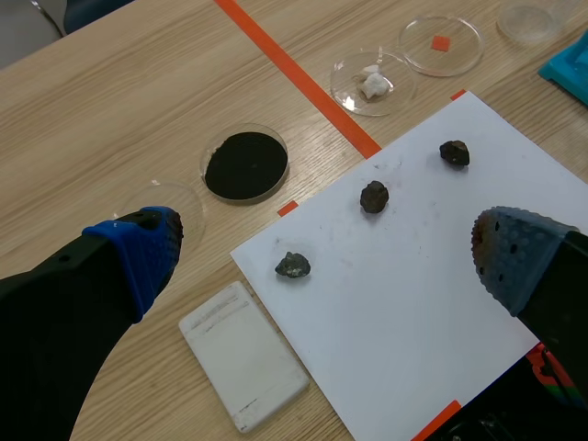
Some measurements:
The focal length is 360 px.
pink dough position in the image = not in frame
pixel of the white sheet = (405, 275)
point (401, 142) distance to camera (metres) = 0.36
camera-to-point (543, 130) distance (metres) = 0.35
